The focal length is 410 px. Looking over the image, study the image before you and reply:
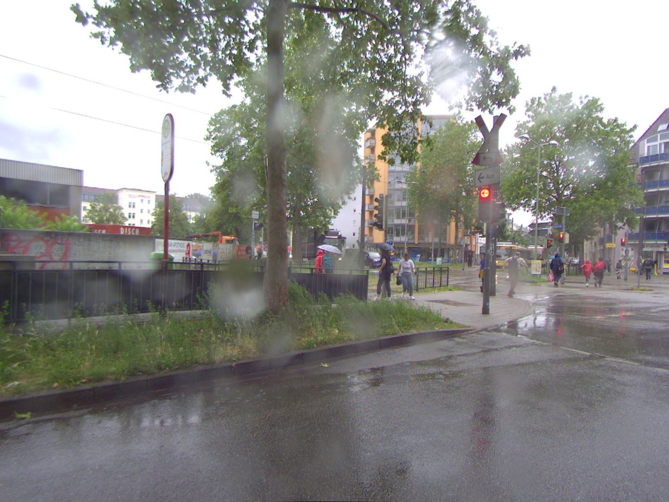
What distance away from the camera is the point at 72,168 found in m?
20.4

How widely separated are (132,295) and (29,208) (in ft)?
40.5

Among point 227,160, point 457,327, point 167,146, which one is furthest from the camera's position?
point 227,160

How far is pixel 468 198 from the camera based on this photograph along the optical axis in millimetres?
10890

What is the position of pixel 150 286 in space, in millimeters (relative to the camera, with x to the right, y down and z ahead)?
(-3217, 594, 7140)

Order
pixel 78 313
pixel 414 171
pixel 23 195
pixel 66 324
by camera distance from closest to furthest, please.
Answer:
pixel 66 324 < pixel 78 313 < pixel 23 195 < pixel 414 171

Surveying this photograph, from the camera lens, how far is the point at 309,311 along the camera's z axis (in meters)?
7.15

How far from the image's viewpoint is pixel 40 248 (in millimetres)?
14853

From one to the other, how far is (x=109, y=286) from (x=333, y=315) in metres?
3.81

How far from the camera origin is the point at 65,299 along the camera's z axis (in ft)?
20.4

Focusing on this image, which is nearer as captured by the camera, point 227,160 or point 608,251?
point 227,160

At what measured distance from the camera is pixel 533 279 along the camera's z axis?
81.6 feet

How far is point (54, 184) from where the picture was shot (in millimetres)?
20028

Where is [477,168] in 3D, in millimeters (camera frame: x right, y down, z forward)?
(3767, -2079, 10933)

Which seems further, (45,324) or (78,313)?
(78,313)

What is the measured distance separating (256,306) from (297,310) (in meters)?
0.80

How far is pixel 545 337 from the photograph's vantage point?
35907 mm

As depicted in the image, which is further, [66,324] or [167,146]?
[167,146]

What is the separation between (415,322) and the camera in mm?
8075

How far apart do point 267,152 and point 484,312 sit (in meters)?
6.69

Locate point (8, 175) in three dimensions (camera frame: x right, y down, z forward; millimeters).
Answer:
(-14903, -3308, 18608)

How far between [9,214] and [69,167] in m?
6.30

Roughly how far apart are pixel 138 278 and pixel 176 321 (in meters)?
1.14
